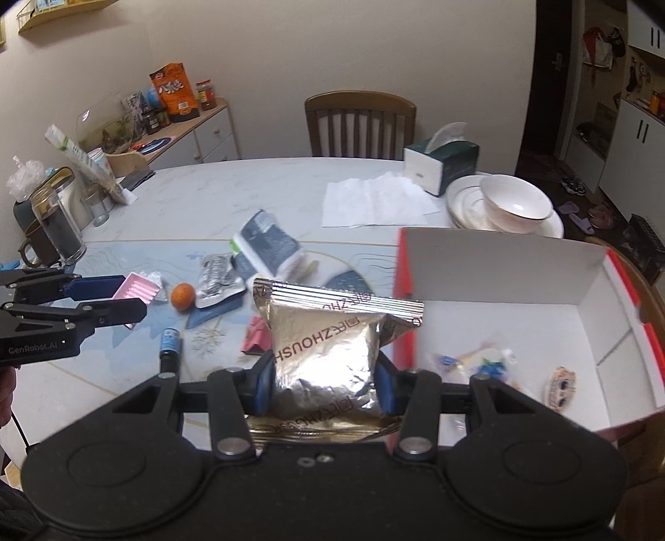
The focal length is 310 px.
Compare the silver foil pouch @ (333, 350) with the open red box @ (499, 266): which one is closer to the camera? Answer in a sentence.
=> Comparing the silver foil pouch @ (333, 350) and the open red box @ (499, 266), the smaller distance from the camera belongs to the silver foil pouch.
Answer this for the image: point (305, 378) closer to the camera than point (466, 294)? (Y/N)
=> Y
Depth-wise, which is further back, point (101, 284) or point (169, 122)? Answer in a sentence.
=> Between point (101, 284) and point (169, 122), the greater distance from the camera belongs to point (169, 122).
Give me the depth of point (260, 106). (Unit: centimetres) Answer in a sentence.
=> From the lens, point (260, 106) is about 117.3 centimeters away.
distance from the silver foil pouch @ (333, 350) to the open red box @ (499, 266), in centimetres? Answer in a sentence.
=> The Euclidean distance from the silver foil pouch @ (333, 350) to the open red box @ (499, 266) measures 27.3 centimeters.
